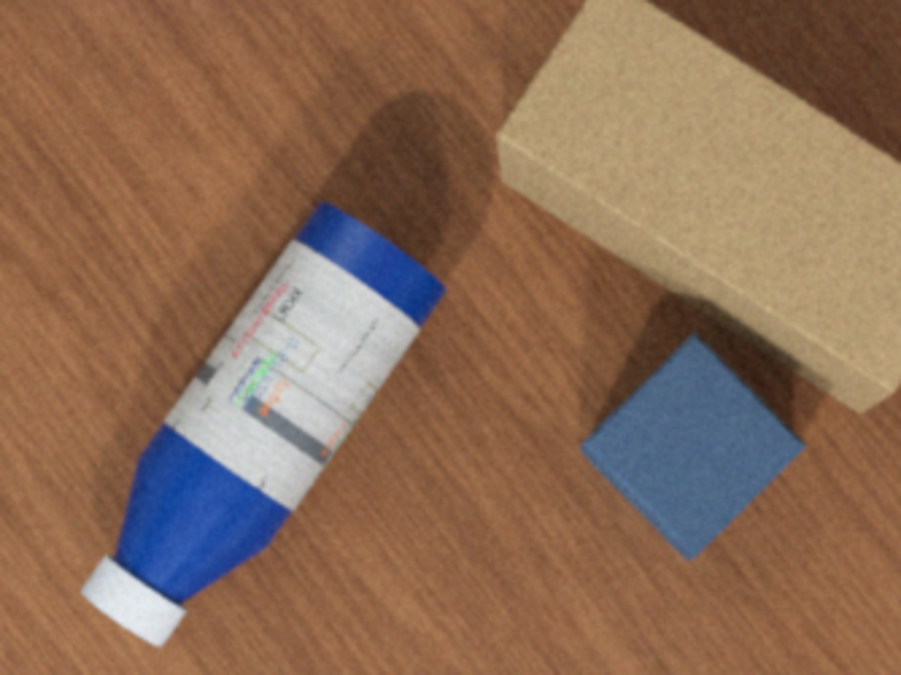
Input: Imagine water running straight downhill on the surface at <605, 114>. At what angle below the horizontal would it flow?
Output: ~0°
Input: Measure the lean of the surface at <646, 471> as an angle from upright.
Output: ~90°
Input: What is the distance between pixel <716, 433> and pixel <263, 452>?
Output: ~136 mm
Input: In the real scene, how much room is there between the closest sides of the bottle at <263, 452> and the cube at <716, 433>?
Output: ~62 mm
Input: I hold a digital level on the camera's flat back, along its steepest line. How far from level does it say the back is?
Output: ~6°
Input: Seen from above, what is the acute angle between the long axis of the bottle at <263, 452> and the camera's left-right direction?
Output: ~55°
